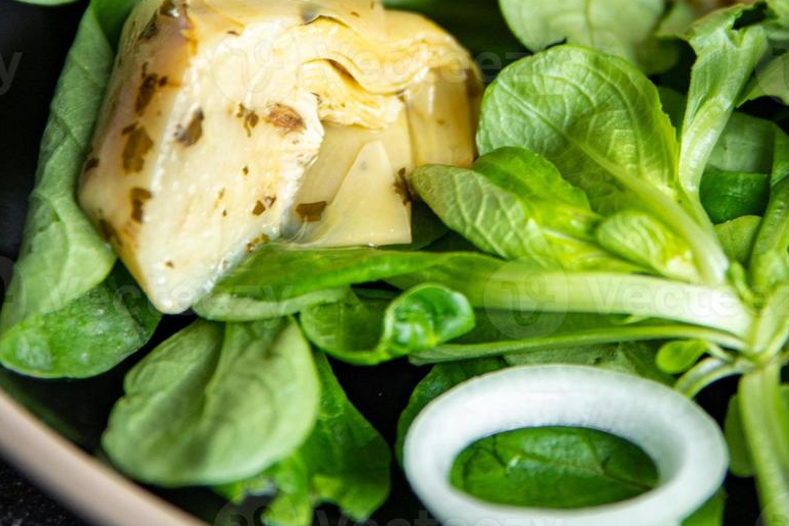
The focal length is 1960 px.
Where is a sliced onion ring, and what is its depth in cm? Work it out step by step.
Pixel: (566, 406)
Opposite edges: (403, 457), (726, 459)
Apparent span = √((726 - 403)² + (459 - 457)²) = 323 px
Physical span ≈ 2.8 cm
Distance = focal length · physical span / apparent span = 1960 · 2.8 / 323 = 17.0 cm
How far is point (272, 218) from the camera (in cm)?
18.7
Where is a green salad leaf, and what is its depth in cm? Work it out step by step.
Pixel: (67, 246)
Opposite edges: (65, 375), (90, 10)
Apparent span = √((90 - 65)² + (375 - 10)²) = 366 px
Physical span ≈ 3.3 cm
Distance = focal length · physical span / apparent span = 1960 · 3.3 / 366 = 17.7 cm
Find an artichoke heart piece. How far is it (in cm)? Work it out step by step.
Pixel: (267, 125)
Opposite edges: (79, 193), (469, 58)
Apparent span = √((469 - 79)² + (193 - 58)²) = 413 px
Physical span ≈ 3.9 cm
Distance = focal length · physical span / apparent span = 1960 · 3.9 / 413 = 18.5 cm
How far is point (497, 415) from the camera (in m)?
0.174
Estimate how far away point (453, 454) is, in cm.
17.1
